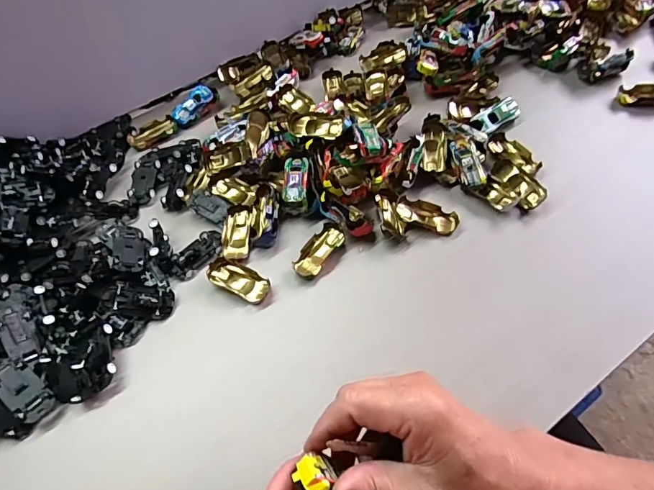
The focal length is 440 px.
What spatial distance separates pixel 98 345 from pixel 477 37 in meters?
0.579

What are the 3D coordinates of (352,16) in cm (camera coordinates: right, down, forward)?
(3.8, -34.6, 66.1)

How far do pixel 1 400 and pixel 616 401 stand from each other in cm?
115.7

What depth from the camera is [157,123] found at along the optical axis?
577 millimetres

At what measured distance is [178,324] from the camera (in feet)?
1.373

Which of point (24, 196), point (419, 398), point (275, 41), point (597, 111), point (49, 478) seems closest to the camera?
point (419, 398)

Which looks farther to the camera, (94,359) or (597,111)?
(597,111)

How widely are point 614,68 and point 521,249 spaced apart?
0.287 m

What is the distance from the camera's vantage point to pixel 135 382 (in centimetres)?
39.1

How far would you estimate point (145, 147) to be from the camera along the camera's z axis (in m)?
0.561

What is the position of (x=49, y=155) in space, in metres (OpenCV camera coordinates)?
(-0.328, -0.105, 0.512)

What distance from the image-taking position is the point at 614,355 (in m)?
0.365

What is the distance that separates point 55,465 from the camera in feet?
1.170

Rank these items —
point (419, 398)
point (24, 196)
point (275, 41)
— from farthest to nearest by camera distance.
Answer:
point (275, 41) > point (24, 196) > point (419, 398)

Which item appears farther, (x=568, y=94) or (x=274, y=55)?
(x=274, y=55)

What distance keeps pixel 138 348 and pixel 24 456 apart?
11.7 centimetres

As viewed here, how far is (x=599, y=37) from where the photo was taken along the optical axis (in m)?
0.600

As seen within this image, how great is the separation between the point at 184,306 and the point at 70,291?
0.108 meters

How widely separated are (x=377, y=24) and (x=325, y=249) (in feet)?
1.391

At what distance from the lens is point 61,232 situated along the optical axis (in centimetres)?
45.8

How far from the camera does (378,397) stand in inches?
9.31

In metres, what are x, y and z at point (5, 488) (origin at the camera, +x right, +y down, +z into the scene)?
(-0.258, 0.196, 0.349)

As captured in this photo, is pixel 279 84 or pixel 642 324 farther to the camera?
pixel 279 84
